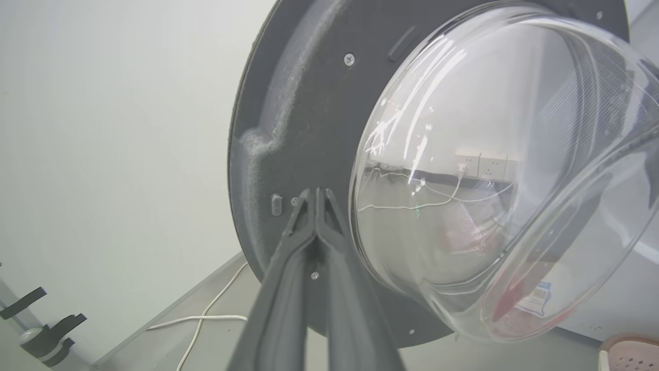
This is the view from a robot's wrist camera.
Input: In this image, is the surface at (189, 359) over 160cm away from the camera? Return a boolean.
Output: false
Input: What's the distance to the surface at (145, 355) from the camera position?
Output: I'd say 66.0cm.
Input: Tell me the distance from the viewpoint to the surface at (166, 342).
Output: The camera is 69.1cm from the surface at (166, 342).
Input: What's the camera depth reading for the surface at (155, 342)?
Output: Depth: 69.7cm.
